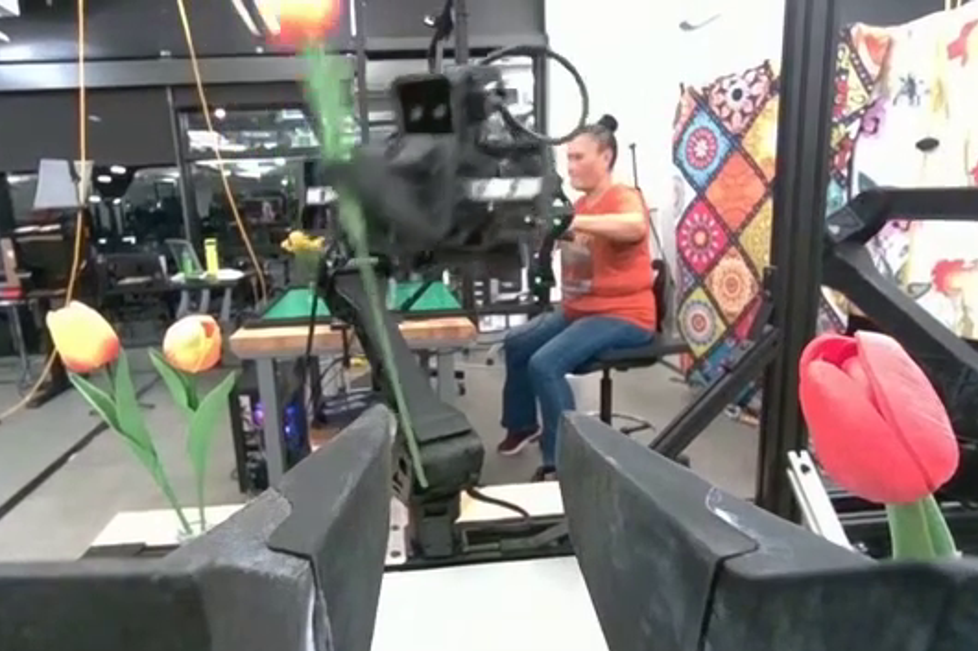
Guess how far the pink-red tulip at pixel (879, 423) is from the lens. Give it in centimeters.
15.1 centimeters
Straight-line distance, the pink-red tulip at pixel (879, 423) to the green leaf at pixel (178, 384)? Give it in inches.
15.2 inches
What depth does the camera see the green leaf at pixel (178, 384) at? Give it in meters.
0.412 meters
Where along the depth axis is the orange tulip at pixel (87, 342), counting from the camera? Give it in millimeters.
384 millimeters
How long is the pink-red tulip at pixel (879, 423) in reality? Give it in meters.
0.046 meters
